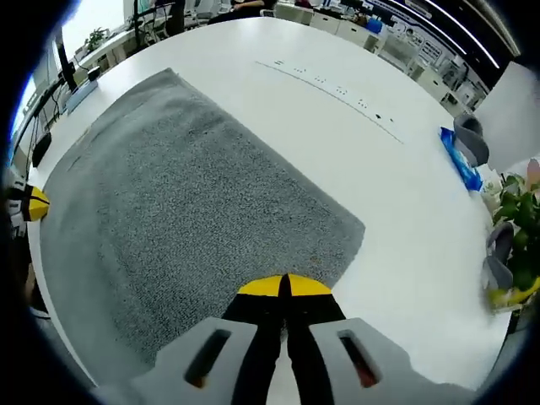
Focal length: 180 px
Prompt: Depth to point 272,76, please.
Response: 23.1 centimetres.

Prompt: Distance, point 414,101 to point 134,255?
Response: 62.7 centimetres.

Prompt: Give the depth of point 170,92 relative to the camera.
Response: 17.6 centimetres.

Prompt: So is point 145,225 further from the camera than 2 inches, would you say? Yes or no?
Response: Yes.

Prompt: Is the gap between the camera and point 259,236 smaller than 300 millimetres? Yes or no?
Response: Yes.

